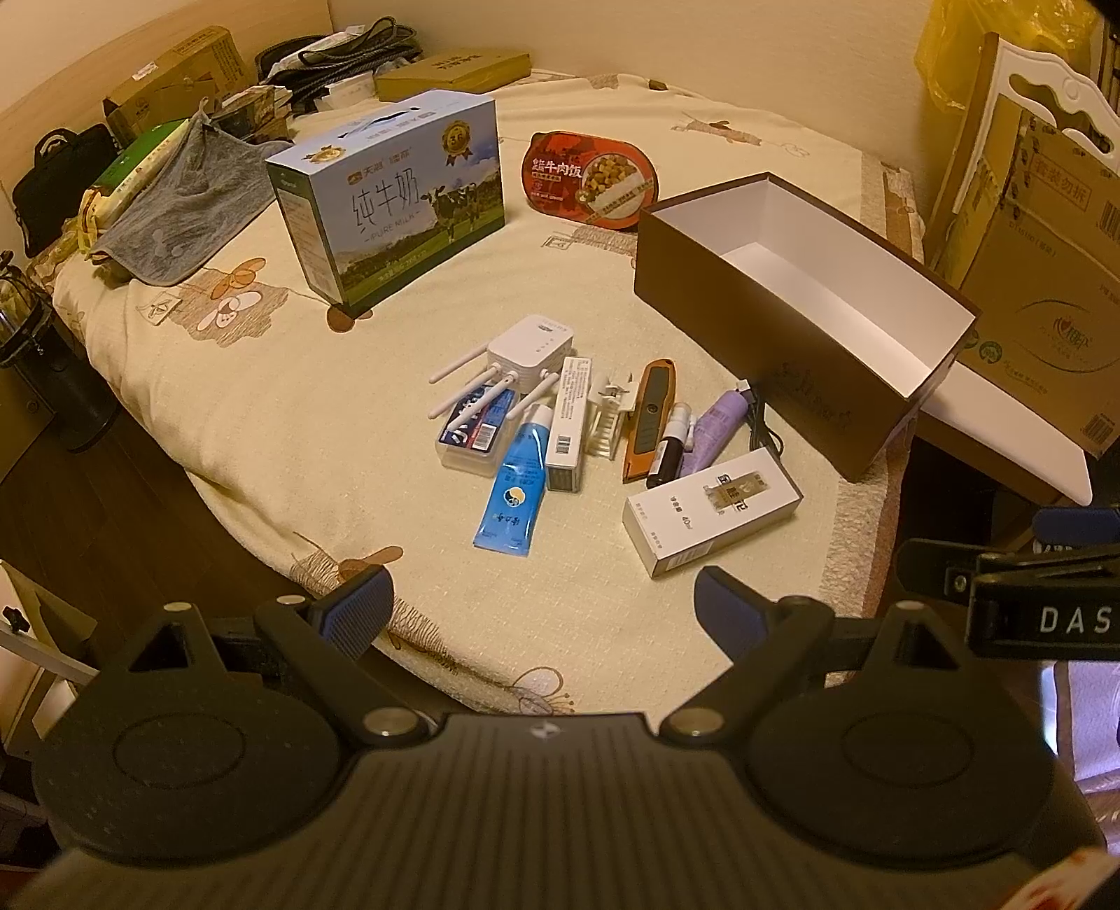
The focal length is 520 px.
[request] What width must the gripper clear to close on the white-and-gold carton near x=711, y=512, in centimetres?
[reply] Side to side, the width of the white-and-gold carton near x=711, y=512 is about 6.7 cm.
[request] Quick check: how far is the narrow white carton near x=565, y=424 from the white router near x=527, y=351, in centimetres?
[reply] The Euclidean distance from the narrow white carton near x=565, y=424 to the white router near x=527, y=351 measures 9.5 cm.
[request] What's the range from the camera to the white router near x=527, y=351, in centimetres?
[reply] The estimated depth of the white router near x=527, y=351 from the camera is 50.2 cm.
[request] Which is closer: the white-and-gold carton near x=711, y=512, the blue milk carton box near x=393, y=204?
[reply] Comparing how far the white-and-gold carton near x=711, y=512 and the blue milk carton box near x=393, y=204 are from the camera, the nearer is the white-and-gold carton.
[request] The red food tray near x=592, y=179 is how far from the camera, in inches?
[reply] The red food tray near x=592, y=179 has a depth from the camera of 26.9 in.
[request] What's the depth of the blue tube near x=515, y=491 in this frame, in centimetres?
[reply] The distance between the lens and the blue tube near x=515, y=491 is 45.1 cm.
